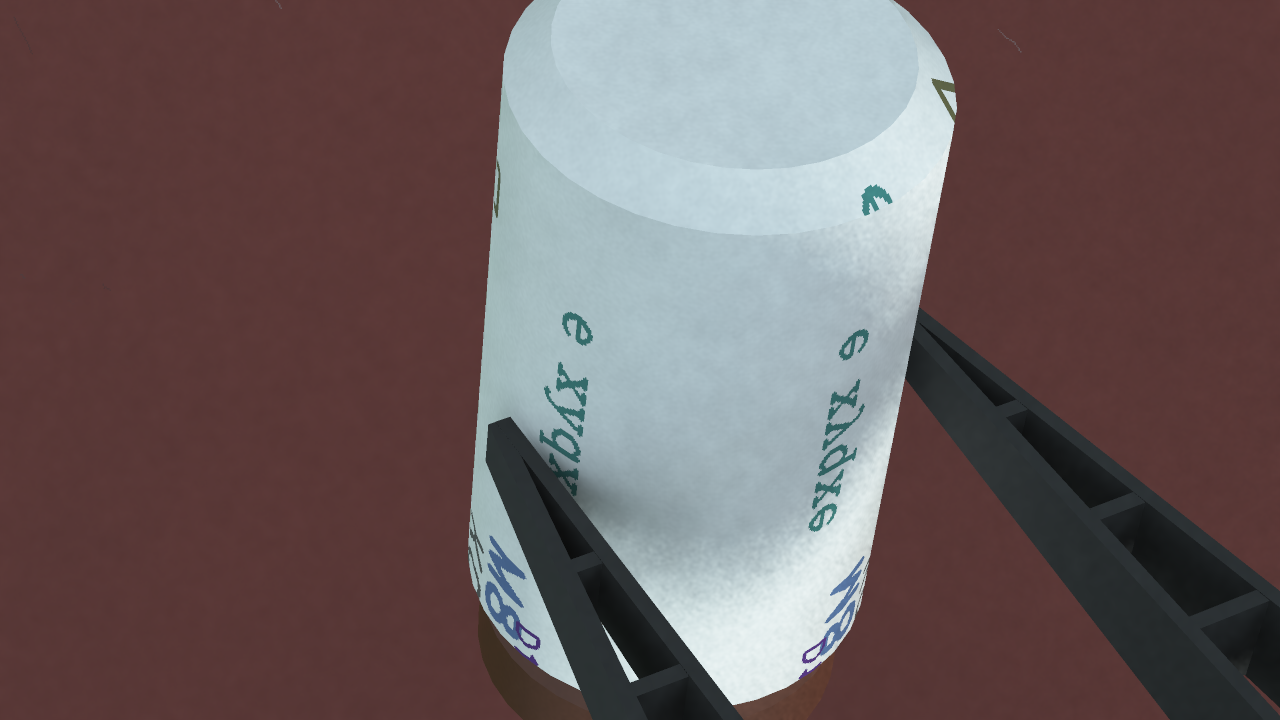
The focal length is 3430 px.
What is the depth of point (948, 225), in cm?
79.9
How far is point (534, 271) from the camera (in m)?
0.463
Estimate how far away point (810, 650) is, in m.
0.511
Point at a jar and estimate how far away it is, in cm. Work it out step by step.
Pixel: (706, 318)
Edges: (483, 343), (905, 374)
Size in pixels = sqrt((905 - 483)^2 + (374 - 343)^2) = 423 px
Real size: about 6.0 cm
Distance from the camera = focal length * real size / size in pixels = 3430 * 6.0 / 423 = 48.7 cm
